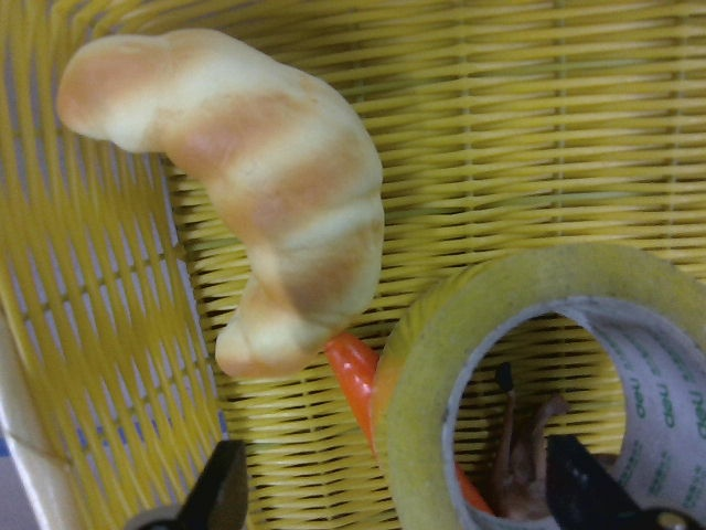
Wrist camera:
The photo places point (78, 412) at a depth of 5.9 in.
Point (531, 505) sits 7.7 in from the camera.
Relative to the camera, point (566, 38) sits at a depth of 6.4 in.
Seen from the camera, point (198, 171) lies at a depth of 5.6 in.
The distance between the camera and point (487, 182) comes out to 6.9 in.
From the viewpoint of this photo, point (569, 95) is 6.6 in away.
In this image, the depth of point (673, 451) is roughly 6.2 in.
